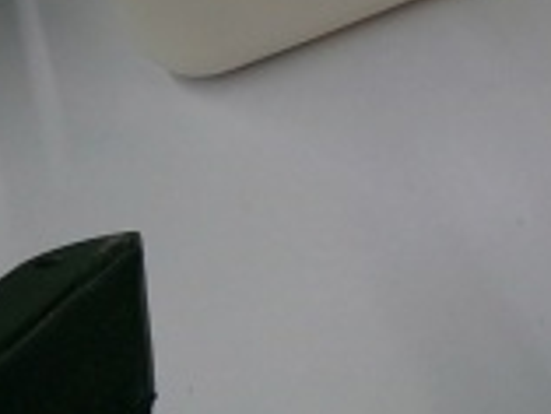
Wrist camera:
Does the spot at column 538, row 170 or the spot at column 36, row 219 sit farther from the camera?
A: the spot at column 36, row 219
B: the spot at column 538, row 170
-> A
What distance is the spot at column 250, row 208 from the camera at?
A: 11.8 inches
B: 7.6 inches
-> A
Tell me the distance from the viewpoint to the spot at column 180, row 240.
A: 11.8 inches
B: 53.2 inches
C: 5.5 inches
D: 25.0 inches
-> A
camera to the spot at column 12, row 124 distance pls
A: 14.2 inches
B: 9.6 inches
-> A
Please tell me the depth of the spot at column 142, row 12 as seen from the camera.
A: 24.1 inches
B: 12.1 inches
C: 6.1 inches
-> B
